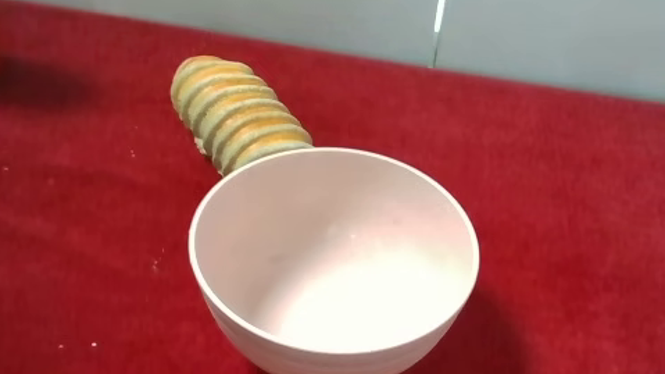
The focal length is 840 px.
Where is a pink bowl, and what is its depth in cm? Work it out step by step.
Pixel: (333, 263)
Endpoints: (217, 322), (457, 202)
Apparent span = √((457 - 217)² + (322 - 202)²) = 268 px
Actual span ≈ 14.3 cm
Depth = focal length · actual span / apparent span = 840 · 14.3 / 268 = 44.8 cm
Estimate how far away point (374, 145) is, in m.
0.595
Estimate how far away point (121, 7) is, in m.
0.682
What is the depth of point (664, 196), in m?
0.595
